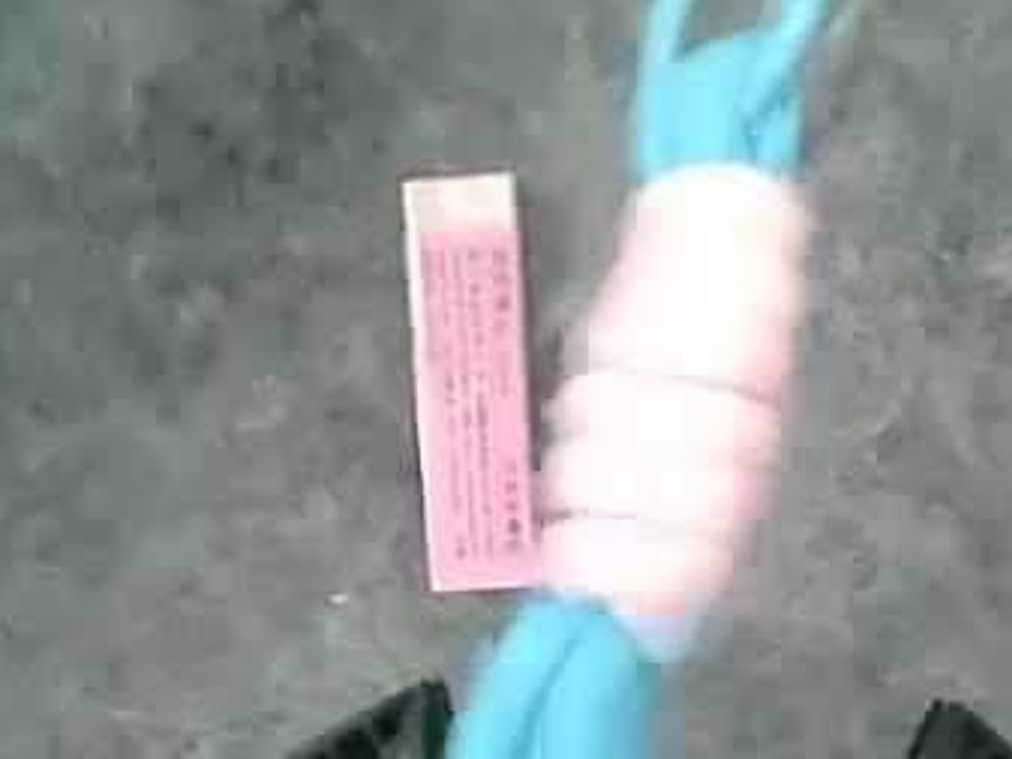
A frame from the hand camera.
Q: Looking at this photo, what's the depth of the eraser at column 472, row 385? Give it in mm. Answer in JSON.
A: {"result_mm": 192}
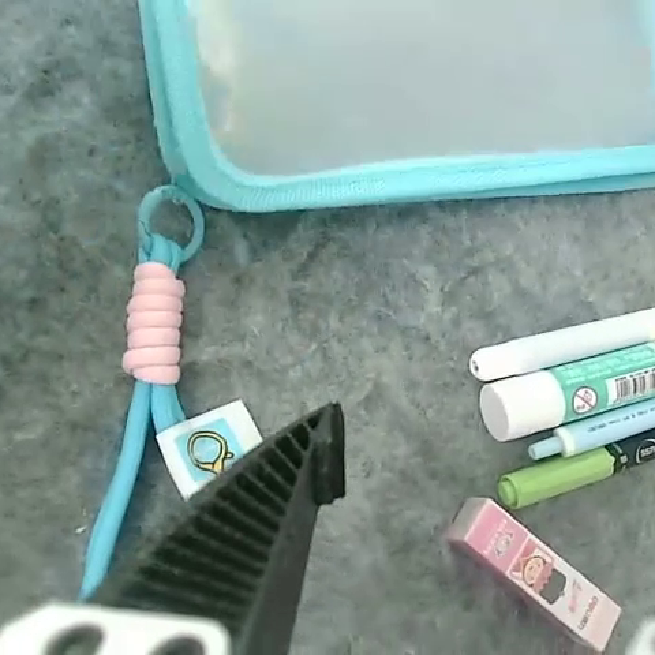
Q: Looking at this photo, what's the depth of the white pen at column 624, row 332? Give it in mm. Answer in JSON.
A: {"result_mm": 224}
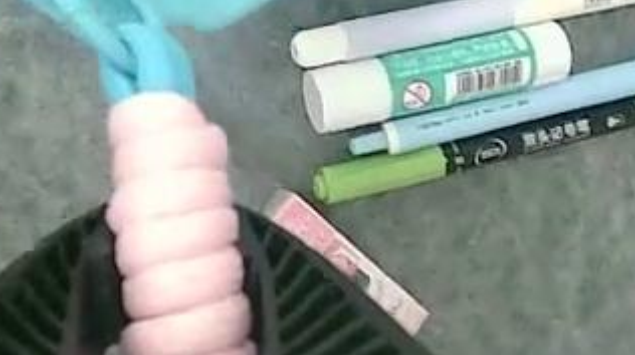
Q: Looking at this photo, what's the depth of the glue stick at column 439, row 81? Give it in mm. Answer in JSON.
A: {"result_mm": 272}
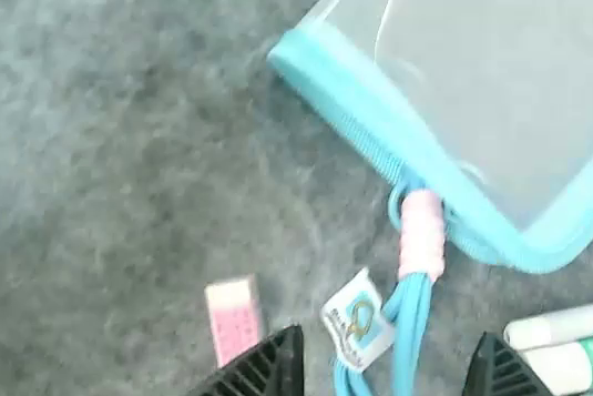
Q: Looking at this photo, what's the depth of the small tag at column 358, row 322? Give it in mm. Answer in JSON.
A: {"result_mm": 193}
